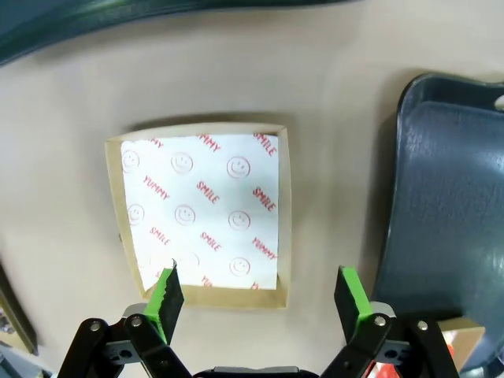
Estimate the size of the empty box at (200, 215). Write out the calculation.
Real size ≈ 13.5 cm
Edge pixels: (116, 215), (290, 215)
Size in pixels = 290 − 116 = 174 px
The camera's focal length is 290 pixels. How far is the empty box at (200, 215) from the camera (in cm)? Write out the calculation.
Distance = focal length × real size / size in pixels = 290 × 13.5 / 174 = 22.5 cm
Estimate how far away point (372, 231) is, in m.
0.22
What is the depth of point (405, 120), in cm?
18.4
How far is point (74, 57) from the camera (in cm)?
19.5
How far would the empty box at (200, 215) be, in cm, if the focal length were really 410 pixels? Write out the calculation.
Distance = focal length × real size / size in pixels = 410 × 13.5 / 174 = 31.8 cm
